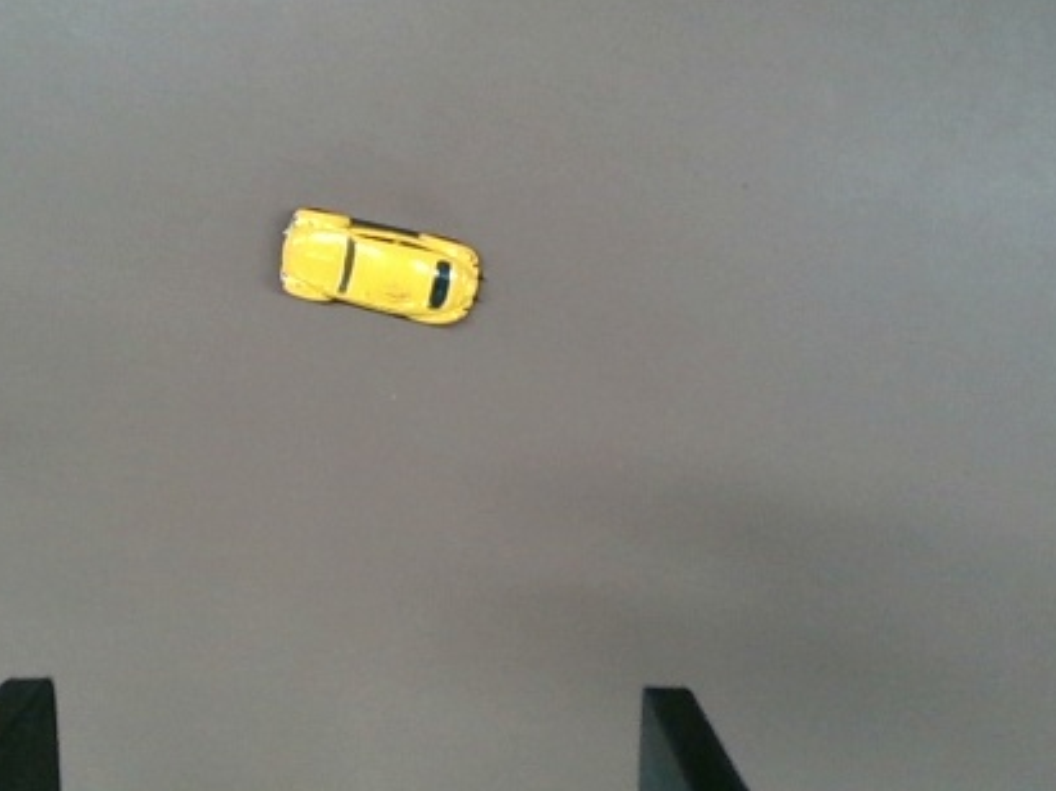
From the image, the width of the yellow beetle car is estimated at 0.045 metres.
The longest side of the yellow beetle car is approximately 0.105 metres.
The range from the camera to the yellow beetle car is 0.522 metres.
